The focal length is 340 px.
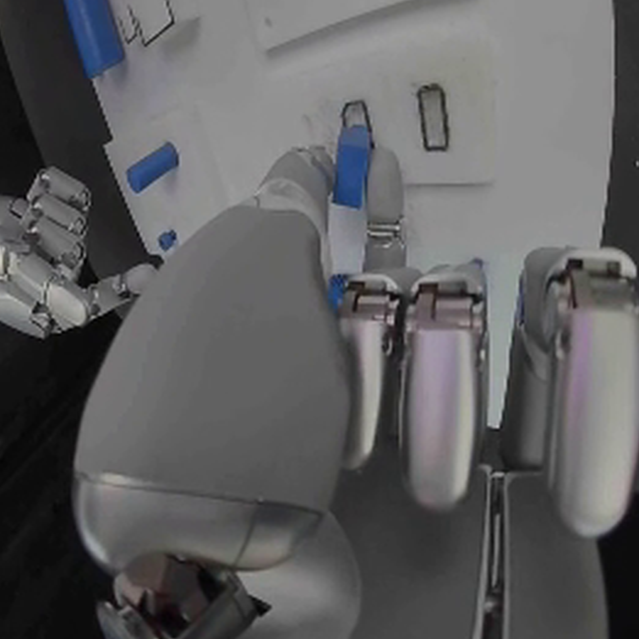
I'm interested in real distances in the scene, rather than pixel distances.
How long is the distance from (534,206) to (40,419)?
142.0 centimetres

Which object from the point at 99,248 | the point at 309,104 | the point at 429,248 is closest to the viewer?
the point at 309,104

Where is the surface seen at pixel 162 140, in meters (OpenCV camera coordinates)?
(-0.114, -0.099, 0.206)

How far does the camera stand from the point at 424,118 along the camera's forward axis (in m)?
0.124

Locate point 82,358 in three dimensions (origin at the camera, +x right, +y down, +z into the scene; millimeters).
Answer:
(-976, 173, 1172)

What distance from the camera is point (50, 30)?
0.788 ft

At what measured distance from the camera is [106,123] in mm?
265

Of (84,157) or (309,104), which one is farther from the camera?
(84,157)

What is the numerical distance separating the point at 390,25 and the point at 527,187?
0.084 metres

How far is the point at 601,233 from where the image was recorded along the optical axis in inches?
4.65

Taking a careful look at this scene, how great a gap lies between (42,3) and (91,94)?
0.140 m

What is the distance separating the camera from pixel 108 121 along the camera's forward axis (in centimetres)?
25.4

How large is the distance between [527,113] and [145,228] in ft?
1.016

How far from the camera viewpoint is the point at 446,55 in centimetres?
10.4

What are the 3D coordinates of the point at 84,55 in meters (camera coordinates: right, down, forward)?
(-0.179, -0.150, 0.174)

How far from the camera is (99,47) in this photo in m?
0.173

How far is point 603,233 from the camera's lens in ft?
0.387

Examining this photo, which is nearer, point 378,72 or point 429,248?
point 378,72

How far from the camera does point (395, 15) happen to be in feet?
0.360

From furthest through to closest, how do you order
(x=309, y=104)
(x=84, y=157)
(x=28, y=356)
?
(x=28, y=356) > (x=84, y=157) > (x=309, y=104)

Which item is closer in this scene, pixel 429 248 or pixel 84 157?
pixel 429 248

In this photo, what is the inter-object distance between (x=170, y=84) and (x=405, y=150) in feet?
0.553

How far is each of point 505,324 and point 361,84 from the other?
0.426ft
